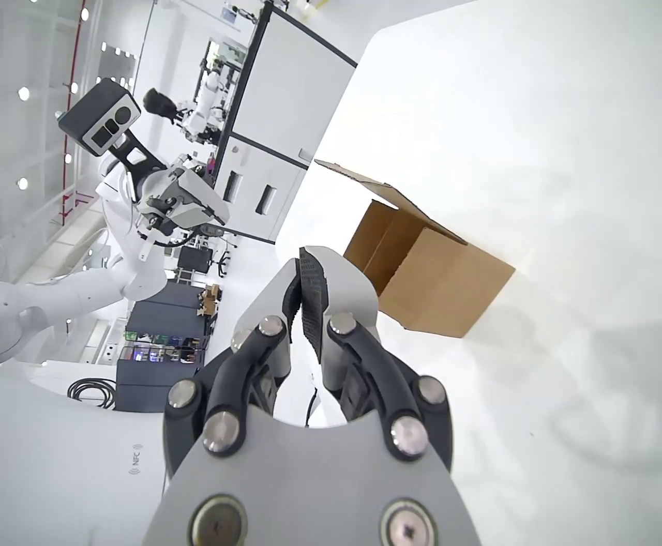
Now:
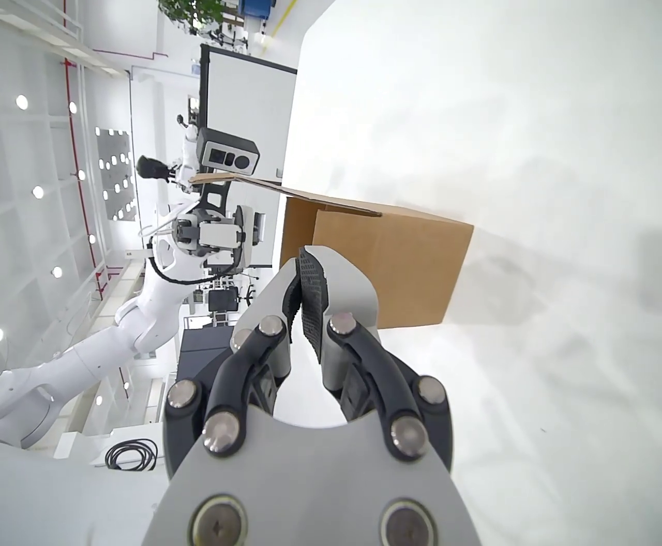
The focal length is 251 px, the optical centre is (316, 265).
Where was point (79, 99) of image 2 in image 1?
[95, 7]
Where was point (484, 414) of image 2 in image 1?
[486, 417]
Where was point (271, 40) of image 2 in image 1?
[314, 11]
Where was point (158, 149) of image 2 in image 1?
[162, 84]
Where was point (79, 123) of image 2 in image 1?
[87, 32]
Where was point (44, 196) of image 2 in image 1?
[29, 100]
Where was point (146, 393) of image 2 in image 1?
[87, 332]
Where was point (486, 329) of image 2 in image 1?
[506, 352]
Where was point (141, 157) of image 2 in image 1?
[152, 89]
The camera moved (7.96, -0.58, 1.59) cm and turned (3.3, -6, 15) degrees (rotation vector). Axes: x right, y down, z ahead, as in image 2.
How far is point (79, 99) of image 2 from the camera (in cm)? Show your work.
In image 1: (95, 7)
Lens distortion: too large to triangulate
Depth ~ 459.4 cm
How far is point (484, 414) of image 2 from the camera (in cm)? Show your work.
In image 1: (486, 417)
Lens distortion: too large to triangulate
Depth ~ 15.8 cm
